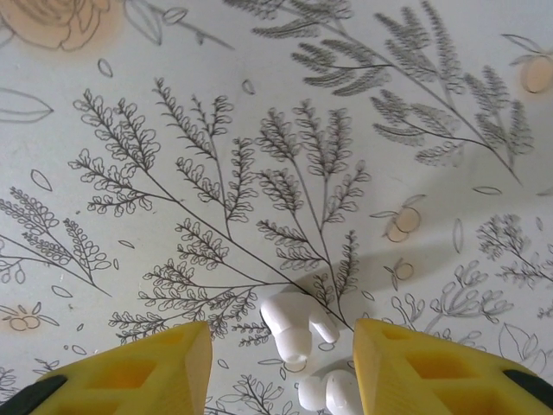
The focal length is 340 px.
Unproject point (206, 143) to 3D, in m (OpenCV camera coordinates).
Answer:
(-0.021, -0.019, 0.098)

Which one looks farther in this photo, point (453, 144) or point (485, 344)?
point (485, 344)

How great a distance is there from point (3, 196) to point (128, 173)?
36 millimetres

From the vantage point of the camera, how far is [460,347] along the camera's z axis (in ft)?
0.234

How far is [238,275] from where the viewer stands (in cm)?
11.4

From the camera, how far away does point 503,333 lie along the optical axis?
5.57 inches

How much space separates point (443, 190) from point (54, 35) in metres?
0.123

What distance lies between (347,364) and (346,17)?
0.121 meters

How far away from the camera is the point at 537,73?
0.105 metres

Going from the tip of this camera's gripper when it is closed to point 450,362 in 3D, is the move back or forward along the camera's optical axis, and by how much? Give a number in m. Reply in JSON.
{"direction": "back", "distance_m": 0.024}

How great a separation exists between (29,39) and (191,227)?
0.209 ft

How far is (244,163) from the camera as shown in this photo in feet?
0.334

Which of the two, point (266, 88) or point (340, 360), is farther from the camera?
point (340, 360)

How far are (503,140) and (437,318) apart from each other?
0.071 meters

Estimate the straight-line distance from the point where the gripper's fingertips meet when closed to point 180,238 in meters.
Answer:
0.044

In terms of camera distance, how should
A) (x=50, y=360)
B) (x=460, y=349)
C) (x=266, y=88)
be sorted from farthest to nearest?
(x=50, y=360) > (x=266, y=88) > (x=460, y=349)

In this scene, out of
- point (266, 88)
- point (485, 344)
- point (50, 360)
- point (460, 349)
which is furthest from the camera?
point (485, 344)

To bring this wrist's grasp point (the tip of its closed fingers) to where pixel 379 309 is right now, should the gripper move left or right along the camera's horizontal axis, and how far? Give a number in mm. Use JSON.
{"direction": "right", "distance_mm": 37}

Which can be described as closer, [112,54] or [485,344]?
[112,54]

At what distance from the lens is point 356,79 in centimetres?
9.8

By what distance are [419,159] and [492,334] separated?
88 millimetres

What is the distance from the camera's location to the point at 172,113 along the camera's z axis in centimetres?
9.4

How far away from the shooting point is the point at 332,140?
0.103m

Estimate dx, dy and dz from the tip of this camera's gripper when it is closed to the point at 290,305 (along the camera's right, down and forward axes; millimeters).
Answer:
(3, -1, 24)

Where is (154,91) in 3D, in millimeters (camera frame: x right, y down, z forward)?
(-34, -32, 92)

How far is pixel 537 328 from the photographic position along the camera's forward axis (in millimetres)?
144

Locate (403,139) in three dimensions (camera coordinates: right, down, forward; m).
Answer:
(0.039, -0.021, 0.106)
